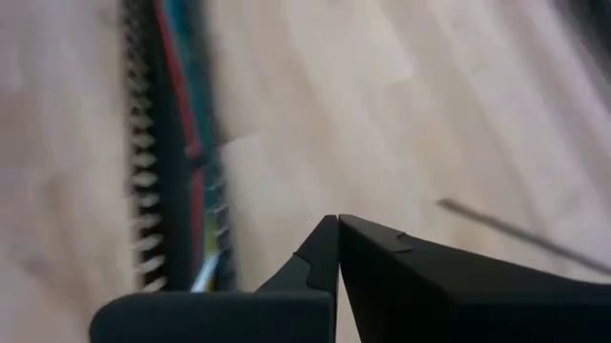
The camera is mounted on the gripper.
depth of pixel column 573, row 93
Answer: That's 0.273 m.
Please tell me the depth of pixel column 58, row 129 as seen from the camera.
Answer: 0.234 m.
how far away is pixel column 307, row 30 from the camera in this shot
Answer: Somewhere near 0.265 m.
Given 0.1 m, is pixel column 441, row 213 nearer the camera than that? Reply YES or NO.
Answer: NO.
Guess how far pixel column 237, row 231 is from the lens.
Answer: Roughly 0.230 m.
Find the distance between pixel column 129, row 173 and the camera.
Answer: I'd say 0.232 m.
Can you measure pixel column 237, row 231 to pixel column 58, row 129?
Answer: Just about 0.158 m.
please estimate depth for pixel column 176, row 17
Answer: 0.257 m from the camera.
